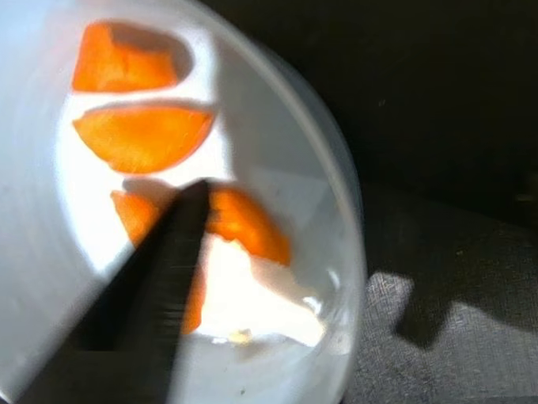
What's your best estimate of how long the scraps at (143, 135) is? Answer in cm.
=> 3 cm
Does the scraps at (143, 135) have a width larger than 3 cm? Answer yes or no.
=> no
